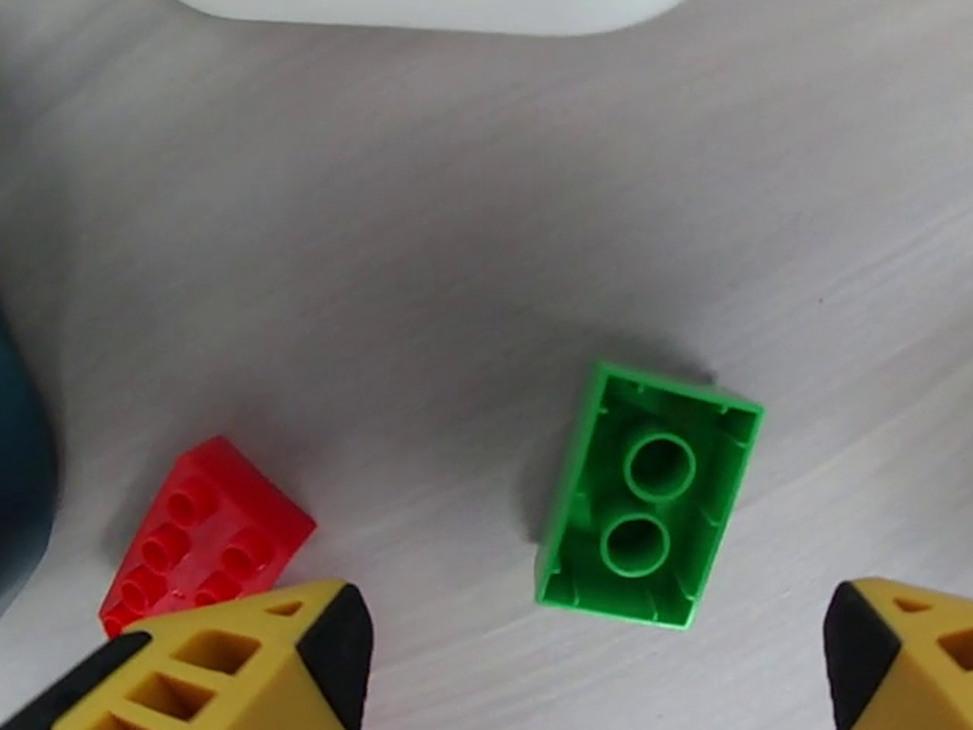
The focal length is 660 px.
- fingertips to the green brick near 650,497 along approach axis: 25 mm
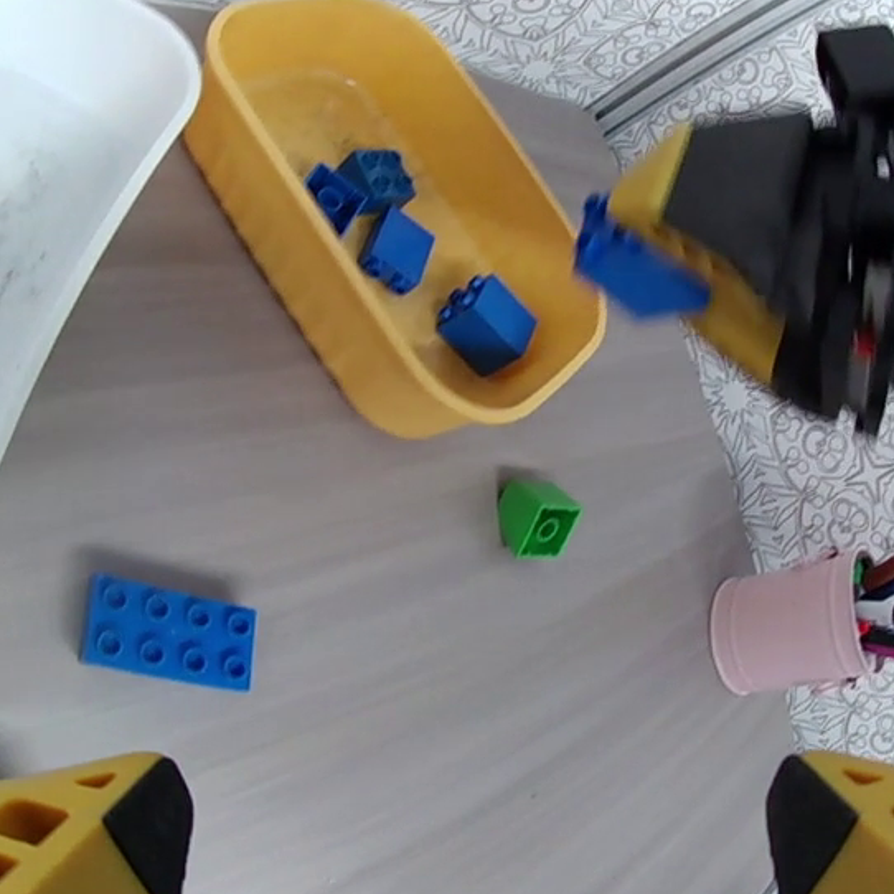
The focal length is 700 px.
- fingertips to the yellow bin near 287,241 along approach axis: 227 mm
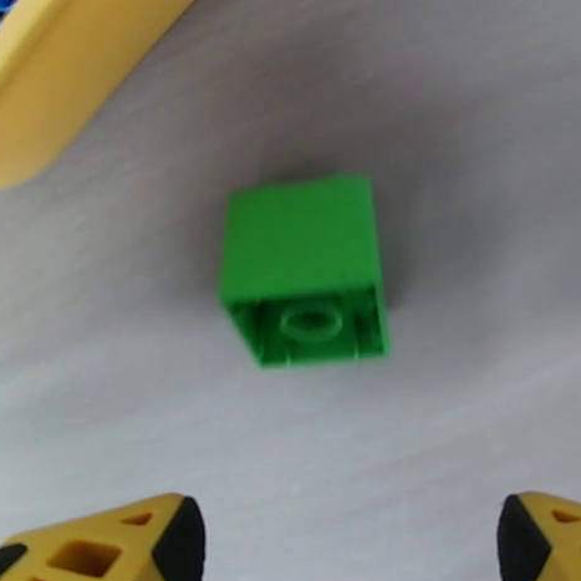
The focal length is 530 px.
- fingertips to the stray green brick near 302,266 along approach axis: 29 mm
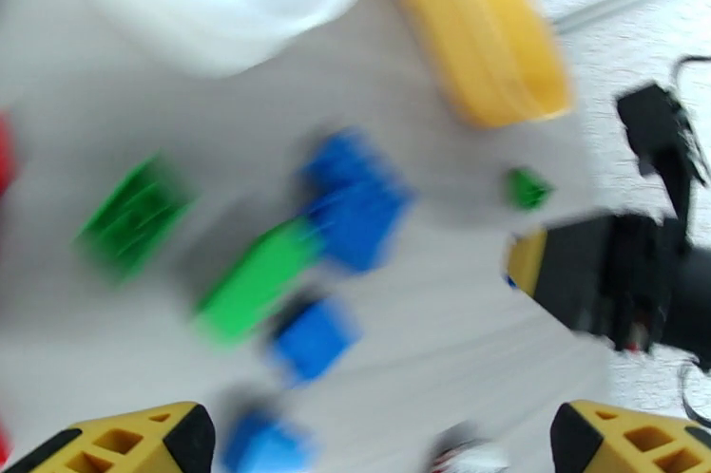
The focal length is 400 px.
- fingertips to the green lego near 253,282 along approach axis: 86 mm
